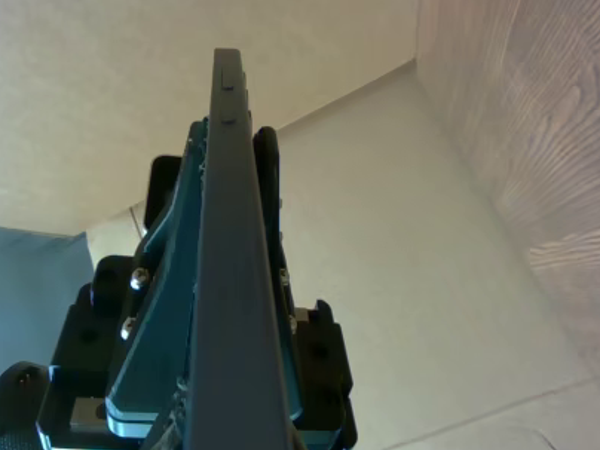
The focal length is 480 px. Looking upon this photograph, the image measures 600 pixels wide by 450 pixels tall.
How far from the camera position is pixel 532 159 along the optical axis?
24.03 inches

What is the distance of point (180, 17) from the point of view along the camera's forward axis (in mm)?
535

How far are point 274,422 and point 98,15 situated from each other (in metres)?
0.522

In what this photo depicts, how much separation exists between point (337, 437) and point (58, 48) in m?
0.507

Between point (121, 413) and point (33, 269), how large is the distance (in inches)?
86.19

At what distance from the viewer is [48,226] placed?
903 millimetres

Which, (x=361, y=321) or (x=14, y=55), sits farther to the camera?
(x=361, y=321)

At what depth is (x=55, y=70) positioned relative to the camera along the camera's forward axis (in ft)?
1.712

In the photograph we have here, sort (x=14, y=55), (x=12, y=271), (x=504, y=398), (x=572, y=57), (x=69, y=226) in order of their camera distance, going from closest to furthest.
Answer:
(x=572, y=57), (x=14, y=55), (x=504, y=398), (x=69, y=226), (x=12, y=271)

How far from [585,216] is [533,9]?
237mm

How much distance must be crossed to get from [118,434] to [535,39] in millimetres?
470

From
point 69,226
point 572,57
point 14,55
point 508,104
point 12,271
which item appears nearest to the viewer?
point 572,57

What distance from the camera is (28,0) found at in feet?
1.384

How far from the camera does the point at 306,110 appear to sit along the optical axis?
94.8 centimetres

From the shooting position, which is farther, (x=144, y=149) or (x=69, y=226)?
(x=69, y=226)

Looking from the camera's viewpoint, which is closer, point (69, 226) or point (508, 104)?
point (508, 104)

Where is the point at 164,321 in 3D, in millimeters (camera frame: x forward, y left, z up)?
(120, 35, -25)

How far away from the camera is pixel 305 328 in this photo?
0.184 metres

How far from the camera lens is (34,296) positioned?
196.3 cm

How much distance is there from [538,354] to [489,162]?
13.40 inches

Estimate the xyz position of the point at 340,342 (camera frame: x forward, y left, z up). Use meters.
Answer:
(0.185, -0.015, -0.044)

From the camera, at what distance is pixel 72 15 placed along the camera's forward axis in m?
0.461

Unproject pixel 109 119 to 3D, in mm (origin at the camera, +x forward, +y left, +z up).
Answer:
(664, 274, 151)
